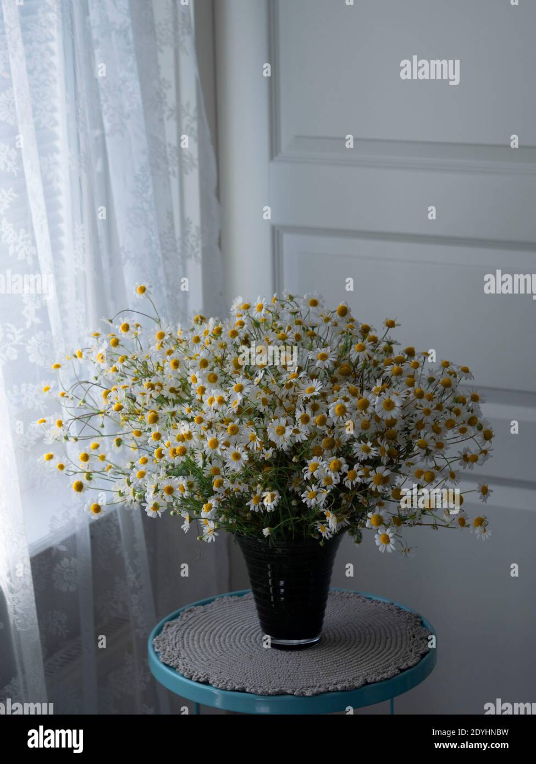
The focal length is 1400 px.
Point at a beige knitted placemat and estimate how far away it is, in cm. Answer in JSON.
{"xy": [302, 671], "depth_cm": 190.6}
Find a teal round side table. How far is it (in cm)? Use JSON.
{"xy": [287, 701], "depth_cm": 185.3}
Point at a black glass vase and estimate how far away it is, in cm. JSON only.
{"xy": [291, 587], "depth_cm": 190.0}
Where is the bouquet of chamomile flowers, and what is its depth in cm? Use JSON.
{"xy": [268, 425], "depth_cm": 176.9}
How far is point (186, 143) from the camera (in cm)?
241.2
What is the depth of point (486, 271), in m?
2.36
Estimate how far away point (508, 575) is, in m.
2.43
